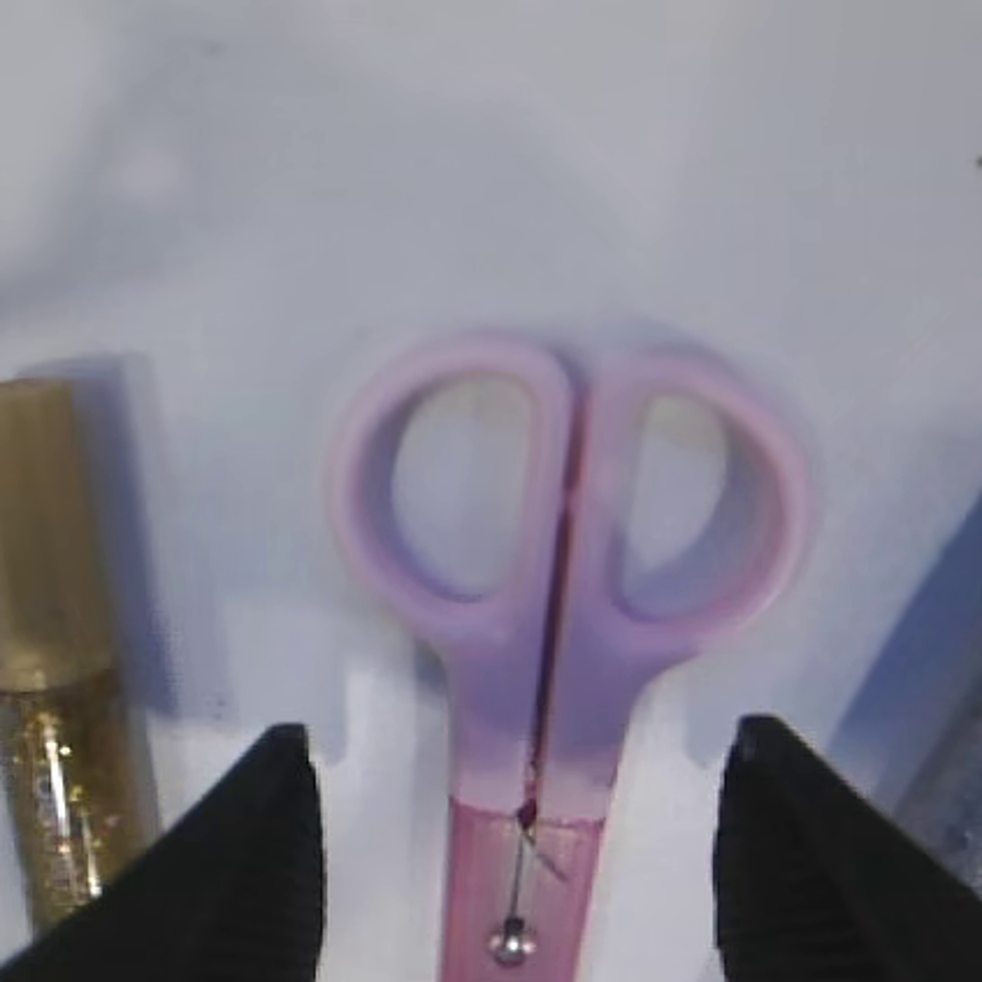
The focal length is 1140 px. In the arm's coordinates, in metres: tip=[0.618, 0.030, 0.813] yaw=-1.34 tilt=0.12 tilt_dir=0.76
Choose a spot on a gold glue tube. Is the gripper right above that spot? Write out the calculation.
Gold glue tube: pixel (49, 665)
Where the gripper would land: (516, 696)
Gap right in the picture ≈ -0.051 m
Gap up in the picture ≈ 0.007 m
Picture right, in the arm's axes = (cos(yaw), sin(yaw)) = (cos(-1.34), sin(-1.34)) = (0.229, -0.973)
Picture up, in the arm's axes = (-sin(yaw), cos(yaw)) = (0.973, 0.229)
Move = gap right * picture right + gap up * picture up = -0.051 * (0.229, -0.973) + 0.007 * (0.973, 0.229) = (-0.005, 0.051) m
New position = tip + move = (0.618, 0.030) + (-0.005, 0.051) = (0.613, 0.081) m
Length of the move = sqrt((-0.005)^2 + 0.051^2) = 0.051 m
Lined up (within 0.02 m)? 0.051 >= 0.02, so no
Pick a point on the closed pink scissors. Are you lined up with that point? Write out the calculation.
Closed pink scissors: pixel (562, 609)
Where the gripper would land: (516, 696)
Gap right in the picture ≈ 0.005 m
Gap up in the picture ≈ 0.010 m
Picture right, in the arm's axes = (cos(yaw), sin(yaw)) = (cos(-1.34), sin(-1.34)) = (0.229, -0.973)
Picture up, in the arm's axes = (-sin(yaw), cos(yaw)) = (0.973, 0.229)
Move = gap right * picture right + gap up * picture up = 0.005 * (0.229, -0.973) + 0.010 * (0.973, 0.229) = (0.011, -0.003) m
New position = tip + move = (0.618, 0.030) + (0.011, -0.003) = (0.629, 0.027) m
Length of the move = sqrt(0.011^2 + (-0.003)^2) = 0.011 m
Lined up (within 0.02 m)? 0.011 < 0.02, so yes
